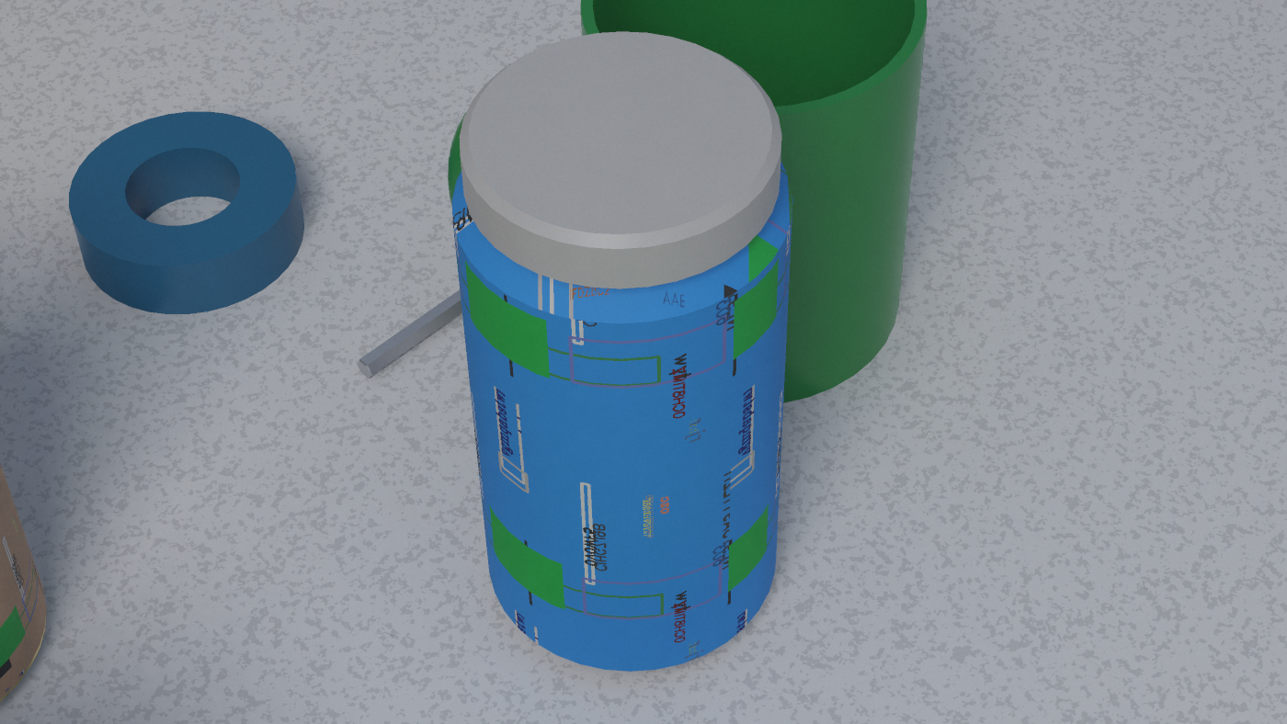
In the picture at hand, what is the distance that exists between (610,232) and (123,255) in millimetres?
224

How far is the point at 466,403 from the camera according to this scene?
24.07 inches

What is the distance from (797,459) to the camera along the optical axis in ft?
1.96

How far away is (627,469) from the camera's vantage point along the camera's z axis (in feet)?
1.61

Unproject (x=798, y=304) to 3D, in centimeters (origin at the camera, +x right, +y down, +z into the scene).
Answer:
(3.9, -1.5, 58.3)

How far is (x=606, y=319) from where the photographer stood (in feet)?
1.50

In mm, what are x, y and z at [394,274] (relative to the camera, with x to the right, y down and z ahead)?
(-70, -25, 645)

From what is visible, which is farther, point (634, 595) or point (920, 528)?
point (920, 528)

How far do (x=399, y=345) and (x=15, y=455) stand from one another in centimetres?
10.4

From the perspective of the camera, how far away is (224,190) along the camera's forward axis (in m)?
0.66

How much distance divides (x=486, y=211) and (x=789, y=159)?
0.11 metres

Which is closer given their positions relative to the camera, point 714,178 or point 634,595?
point 714,178

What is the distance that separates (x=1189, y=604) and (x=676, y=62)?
0.640ft

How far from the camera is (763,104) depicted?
471 millimetres

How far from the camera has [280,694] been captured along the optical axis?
21.62 inches

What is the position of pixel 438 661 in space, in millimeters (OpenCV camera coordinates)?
(-49, 72, 555)

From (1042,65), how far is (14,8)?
323 mm

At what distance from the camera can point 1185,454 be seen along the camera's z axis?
0.60 meters

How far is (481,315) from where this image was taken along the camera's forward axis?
478 millimetres

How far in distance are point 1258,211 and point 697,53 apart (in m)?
0.24

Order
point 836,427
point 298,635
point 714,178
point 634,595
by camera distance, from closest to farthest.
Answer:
point 714,178
point 634,595
point 298,635
point 836,427

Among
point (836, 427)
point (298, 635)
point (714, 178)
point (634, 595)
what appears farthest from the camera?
point (836, 427)
